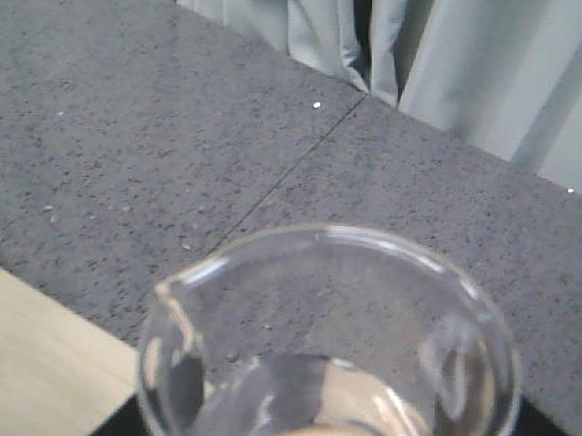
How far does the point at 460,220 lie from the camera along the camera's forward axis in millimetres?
470

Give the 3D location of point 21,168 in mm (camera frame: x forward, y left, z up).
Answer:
(422, 165, 30)

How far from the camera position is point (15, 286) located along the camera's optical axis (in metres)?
0.335

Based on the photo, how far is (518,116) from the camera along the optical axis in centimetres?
53.3

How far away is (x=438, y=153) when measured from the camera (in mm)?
525

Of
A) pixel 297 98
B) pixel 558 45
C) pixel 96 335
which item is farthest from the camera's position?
pixel 297 98

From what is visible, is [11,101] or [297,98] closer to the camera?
[11,101]

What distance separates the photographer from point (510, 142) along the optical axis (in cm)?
54.5

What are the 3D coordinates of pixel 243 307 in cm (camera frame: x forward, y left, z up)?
(10.8, 0.8, -1.4)

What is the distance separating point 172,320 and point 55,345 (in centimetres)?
23.5

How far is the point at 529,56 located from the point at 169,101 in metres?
0.276

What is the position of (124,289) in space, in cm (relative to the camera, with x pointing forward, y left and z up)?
(37.0, 9.0, -3.9)

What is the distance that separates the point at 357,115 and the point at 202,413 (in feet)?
1.482

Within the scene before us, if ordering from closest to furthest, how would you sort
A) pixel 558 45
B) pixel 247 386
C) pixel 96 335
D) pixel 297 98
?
pixel 247 386, pixel 96 335, pixel 558 45, pixel 297 98

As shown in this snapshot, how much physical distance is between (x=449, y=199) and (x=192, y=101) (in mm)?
205

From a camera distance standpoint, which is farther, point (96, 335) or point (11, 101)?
point (11, 101)

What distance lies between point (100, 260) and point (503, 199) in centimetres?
29.4

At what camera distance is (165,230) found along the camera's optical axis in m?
0.407

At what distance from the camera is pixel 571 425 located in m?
0.361

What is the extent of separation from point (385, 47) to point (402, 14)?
0.030 m

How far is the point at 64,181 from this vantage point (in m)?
0.421

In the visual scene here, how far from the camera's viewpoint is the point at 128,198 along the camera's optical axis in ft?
1.383

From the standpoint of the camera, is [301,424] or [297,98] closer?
[301,424]
